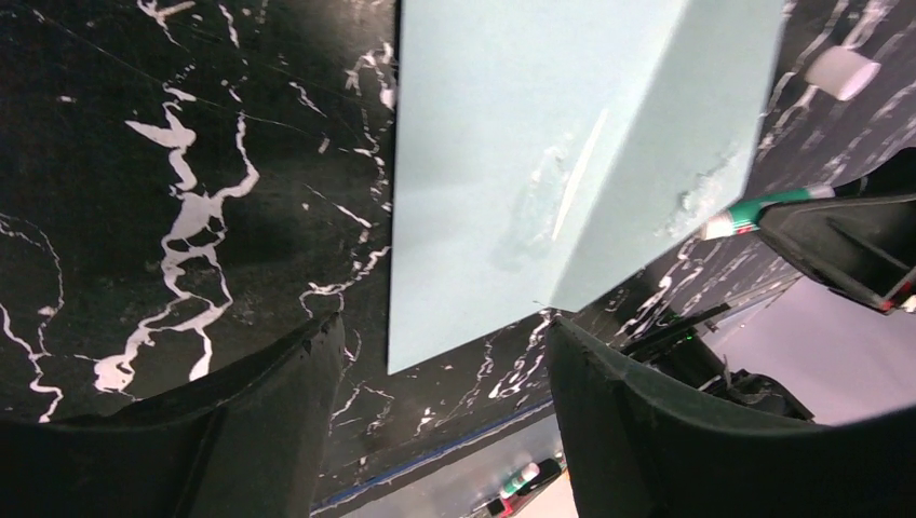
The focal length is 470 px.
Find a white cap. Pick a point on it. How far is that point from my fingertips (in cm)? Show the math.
Where the fingertips would meet: pixel (442, 319), depth ≈ 14.9 cm
White cap: pixel (840, 72), depth ≈ 23.4 cm
Forward = object depth − fingertip depth = 23.4 − 14.9 = 8.5 cm
Right of the fingertips ≈ 20.1 cm
Down from the fingertips ≈ -11.5 cm
Straight-line distance = √(forward² + right² + down²) = √(8.5² + 20.1² + (-11.5)²) = 24.7 cm
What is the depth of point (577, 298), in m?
0.309
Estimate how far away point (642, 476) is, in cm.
7.3
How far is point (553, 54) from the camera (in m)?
0.147
